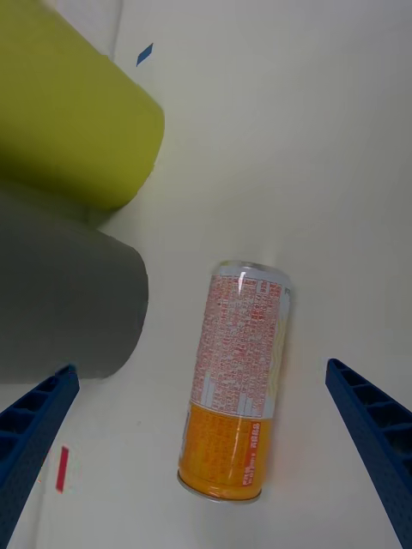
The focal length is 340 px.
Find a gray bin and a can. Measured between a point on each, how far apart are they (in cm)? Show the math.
Gray bin: at (60, 296), depth ≈ 27.7 cm
Can: at (234, 382), depth ≈ 18.8 cm
Gap in the image plane ≈ 14.2 cm
Depth gap = 27.7 − 18.8 = 8.9 cm
Total distance = √(gap in the image plane² + depth gap²) = √(14.2² + 8.9²) = 16.8 cm
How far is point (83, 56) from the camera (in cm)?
32.7
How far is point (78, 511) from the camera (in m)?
0.35
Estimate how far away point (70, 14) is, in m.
0.55
